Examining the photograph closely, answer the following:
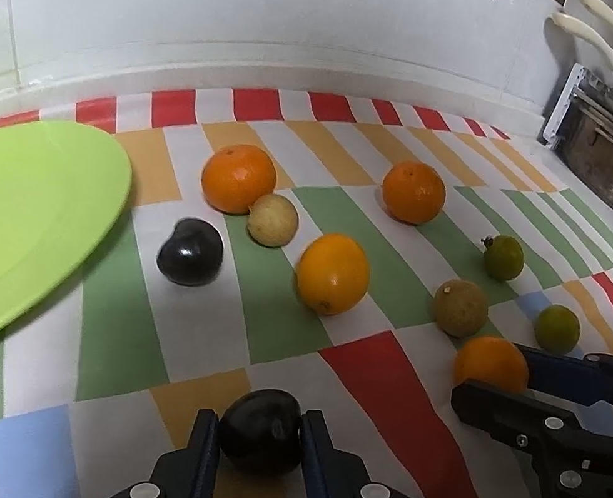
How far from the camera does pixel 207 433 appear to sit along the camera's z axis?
0.094 metres

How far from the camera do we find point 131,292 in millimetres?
156

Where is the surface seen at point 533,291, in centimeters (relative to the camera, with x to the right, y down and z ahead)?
(15.3, 2.1, 22.6)

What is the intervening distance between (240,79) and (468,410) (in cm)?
30.8

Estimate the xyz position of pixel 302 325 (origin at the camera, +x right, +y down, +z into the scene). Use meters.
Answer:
(-0.002, 0.033, 0.163)

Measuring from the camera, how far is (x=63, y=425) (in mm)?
105

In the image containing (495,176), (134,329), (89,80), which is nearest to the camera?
(134,329)

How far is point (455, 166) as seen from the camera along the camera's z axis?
1.121 feet

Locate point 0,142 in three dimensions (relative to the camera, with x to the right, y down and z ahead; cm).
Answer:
(-22.0, -9.4, 21.4)

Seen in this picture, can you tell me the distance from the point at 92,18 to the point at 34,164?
0.134 m

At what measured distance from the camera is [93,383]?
0.120m

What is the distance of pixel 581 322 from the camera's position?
0.218 m

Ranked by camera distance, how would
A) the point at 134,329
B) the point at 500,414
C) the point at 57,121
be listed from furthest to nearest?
1. the point at 57,121
2. the point at 134,329
3. the point at 500,414

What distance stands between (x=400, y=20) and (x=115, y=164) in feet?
1.079

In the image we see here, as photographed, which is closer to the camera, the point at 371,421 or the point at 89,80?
the point at 371,421

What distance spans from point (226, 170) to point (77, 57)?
0.637 feet

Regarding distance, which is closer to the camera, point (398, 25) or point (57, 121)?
point (57, 121)

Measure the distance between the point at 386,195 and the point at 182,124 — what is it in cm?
17.5

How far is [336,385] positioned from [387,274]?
0.250 ft

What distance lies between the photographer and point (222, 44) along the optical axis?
30.5 centimetres

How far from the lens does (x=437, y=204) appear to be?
0.229m

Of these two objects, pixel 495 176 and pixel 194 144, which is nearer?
pixel 194 144

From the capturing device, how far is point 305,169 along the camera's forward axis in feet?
0.870
